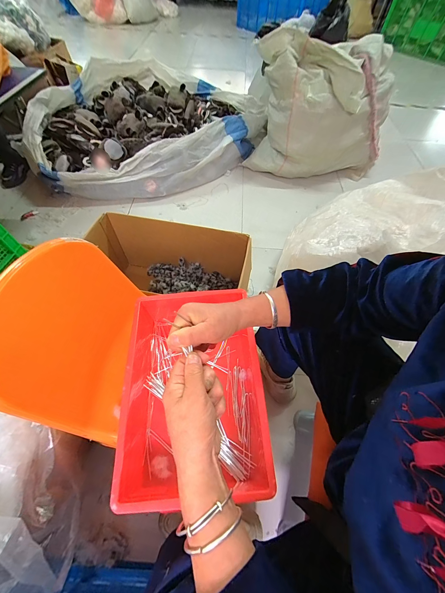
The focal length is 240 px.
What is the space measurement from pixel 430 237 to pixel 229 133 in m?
1.07

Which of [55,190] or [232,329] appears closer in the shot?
[232,329]

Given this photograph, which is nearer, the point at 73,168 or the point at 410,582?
the point at 410,582

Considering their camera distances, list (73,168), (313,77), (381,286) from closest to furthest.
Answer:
1. (381,286)
2. (313,77)
3. (73,168)

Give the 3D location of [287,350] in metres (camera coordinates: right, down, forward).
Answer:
(0.145, 0.119, 0.544)

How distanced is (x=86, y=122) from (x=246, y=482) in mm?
1651

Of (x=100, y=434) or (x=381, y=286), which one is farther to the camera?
(x=100, y=434)

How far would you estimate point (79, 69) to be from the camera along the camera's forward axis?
147.3cm

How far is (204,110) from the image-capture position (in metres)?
1.44

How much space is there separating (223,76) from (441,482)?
2.57 m

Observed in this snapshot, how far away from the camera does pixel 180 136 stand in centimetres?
122.7

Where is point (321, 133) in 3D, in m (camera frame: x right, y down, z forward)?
(0.485, -0.794, 1.192)

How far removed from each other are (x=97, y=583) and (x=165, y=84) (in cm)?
228.1

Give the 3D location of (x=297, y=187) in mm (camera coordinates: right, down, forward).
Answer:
(432, -626, 1403)

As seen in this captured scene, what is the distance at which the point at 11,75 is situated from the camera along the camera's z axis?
81.0 centimetres

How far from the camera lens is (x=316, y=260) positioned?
672mm

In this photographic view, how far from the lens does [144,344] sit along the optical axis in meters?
0.56

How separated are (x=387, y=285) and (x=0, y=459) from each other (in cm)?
69.9

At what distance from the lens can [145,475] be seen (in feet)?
1.44

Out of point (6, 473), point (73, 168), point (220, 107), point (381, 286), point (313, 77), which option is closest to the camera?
point (381, 286)

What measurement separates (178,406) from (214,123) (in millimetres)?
1417

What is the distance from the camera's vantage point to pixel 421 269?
0.31 metres

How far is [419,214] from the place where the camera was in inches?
32.82
